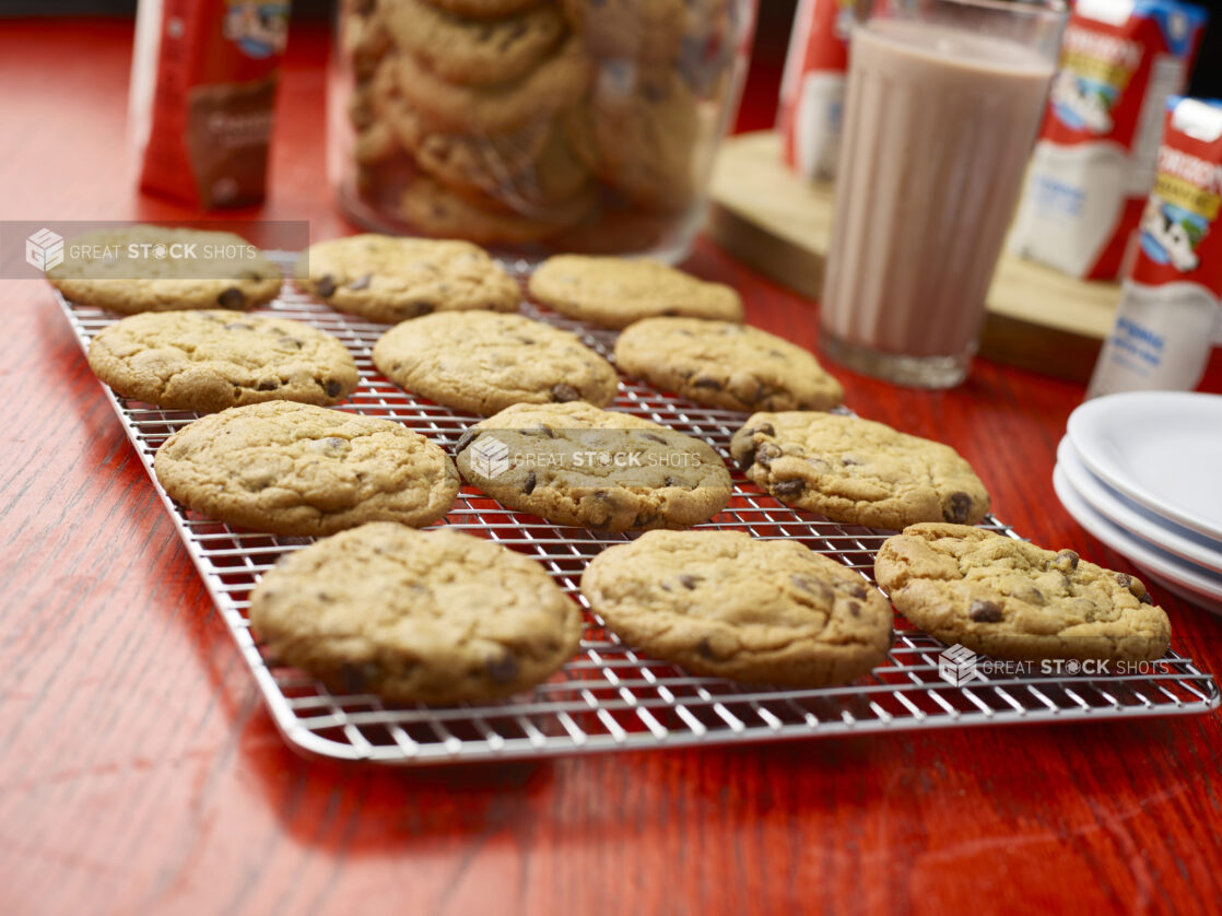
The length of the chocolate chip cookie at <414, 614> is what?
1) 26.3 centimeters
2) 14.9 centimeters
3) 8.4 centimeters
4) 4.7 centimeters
3

